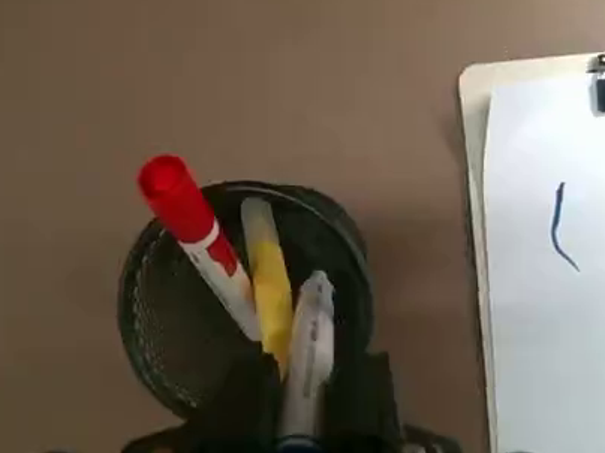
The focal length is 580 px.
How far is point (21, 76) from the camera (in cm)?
29.8
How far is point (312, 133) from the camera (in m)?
0.29
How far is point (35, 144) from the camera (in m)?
0.30
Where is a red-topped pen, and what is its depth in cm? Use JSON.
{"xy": [168, 187], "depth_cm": 15.7}
